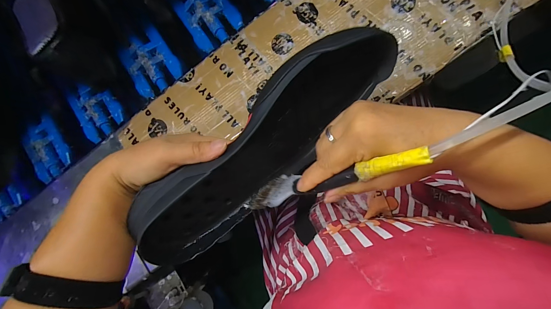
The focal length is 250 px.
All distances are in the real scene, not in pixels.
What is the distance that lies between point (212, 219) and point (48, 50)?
33.6 cm

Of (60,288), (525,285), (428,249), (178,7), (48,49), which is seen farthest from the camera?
(178,7)

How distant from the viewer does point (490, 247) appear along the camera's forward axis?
151mm

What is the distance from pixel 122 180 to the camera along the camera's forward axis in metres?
0.23

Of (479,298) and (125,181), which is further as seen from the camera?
(125,181)

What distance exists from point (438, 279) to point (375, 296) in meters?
0.04

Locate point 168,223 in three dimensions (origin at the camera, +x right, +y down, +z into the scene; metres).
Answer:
(-0.105, 0.067, 0.246)

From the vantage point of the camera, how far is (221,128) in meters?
0.41

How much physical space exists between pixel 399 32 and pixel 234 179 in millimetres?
317

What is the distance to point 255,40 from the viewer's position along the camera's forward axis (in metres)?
0.40

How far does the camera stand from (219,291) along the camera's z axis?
1.09 metres

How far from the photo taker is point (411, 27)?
36.4 centimetres

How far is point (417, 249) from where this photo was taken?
16.7cm

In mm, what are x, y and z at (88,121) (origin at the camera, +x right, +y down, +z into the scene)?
(-369, -65, 496)

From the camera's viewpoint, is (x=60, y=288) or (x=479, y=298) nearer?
(x=479, y=298)

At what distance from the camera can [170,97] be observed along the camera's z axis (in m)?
0.42

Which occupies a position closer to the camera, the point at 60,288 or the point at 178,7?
the point at 60,288

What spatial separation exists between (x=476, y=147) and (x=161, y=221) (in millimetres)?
263

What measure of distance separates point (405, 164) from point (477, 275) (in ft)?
0.23

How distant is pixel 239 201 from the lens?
0.28 metres

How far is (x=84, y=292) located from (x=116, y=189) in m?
0.08

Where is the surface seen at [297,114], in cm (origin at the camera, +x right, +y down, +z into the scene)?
(2.3, -4.3, 26.9)

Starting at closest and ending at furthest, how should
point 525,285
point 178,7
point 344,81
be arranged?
point 525,285, point 344,81, point 178,7
